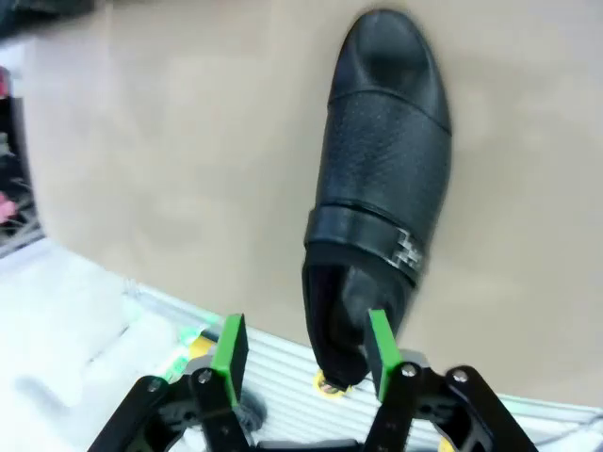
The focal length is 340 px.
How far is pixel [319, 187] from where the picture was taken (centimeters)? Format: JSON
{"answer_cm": 22.4}
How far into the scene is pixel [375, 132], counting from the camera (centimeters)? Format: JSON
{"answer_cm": 20.3}
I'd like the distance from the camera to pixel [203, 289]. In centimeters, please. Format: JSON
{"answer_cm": 39.6}
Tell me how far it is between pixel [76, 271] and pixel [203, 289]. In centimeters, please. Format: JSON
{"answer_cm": 136.9}
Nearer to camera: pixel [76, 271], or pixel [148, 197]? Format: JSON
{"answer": "pixel [148, 197]"}
